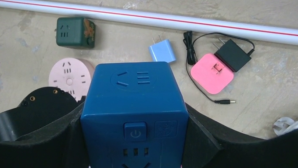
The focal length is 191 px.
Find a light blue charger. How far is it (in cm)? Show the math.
Position in the image: (163, 52)
Endpoints: (151, 57), (172, 49)
Size in pixels = √((172 − 151)² + (57 − 49)²) = 22 px
Real size ≈ 4.1 cm
Depth = focal length × real size / size in pixels = 191 × 4.1 / 22 = 35.6 cm
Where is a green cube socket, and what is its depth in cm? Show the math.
Position in the image: (76, 31)
Endpoints: (55, 30), (94, 33)
Size in pixels = √((94 − 55)² + (33 − 30)²) = 39 px
Real size ≈ 7.5 cm
Depth = focal length × real size / size in pixels = 191 × 7.5 / 39 = 36.7 cm
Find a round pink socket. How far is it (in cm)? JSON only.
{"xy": [69, 76], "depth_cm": 38.4}
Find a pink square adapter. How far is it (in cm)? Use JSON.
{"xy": [212, 72], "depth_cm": 34.1}
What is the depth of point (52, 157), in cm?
7.0
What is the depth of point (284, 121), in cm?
31.4
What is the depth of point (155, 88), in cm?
11.2
